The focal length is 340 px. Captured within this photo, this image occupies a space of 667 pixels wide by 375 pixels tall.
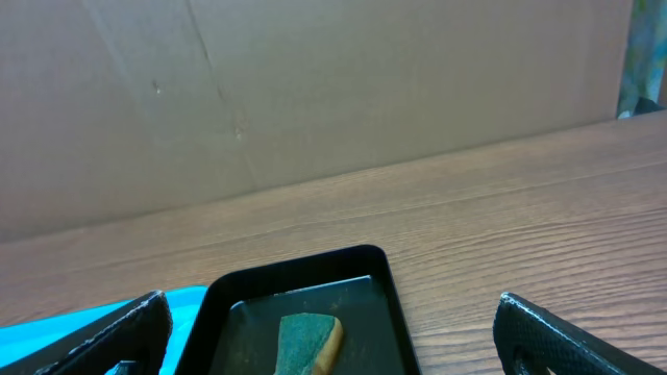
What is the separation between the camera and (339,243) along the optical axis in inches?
17.32

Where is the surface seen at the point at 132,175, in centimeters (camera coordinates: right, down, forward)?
(-37.3, -2.0, 63.4)

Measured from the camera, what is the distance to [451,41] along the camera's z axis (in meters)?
0.524

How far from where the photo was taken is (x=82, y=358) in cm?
6.3

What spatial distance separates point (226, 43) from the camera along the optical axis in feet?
1.709

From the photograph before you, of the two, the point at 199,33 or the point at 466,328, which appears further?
the point at 199,33

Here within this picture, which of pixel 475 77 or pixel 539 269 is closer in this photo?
pixel 539 269

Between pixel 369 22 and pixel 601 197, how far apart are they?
0.389 m

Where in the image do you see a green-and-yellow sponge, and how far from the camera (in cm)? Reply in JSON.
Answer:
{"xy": [307, 342], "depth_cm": 27.7}

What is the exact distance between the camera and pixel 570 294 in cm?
29.4

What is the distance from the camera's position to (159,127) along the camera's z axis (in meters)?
0.586

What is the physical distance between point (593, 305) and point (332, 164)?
1.405 ft

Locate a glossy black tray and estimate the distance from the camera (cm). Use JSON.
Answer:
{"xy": [302, 270], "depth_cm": 36.2}

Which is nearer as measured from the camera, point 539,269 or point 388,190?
point 539,269

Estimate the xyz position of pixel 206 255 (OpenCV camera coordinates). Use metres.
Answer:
(-0.178, 0.100, 0.486)

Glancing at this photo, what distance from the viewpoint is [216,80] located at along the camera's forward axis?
1.798 ft

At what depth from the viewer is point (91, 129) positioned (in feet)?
1.930

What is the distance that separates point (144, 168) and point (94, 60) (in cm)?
19.3

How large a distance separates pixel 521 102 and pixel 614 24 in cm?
16.4
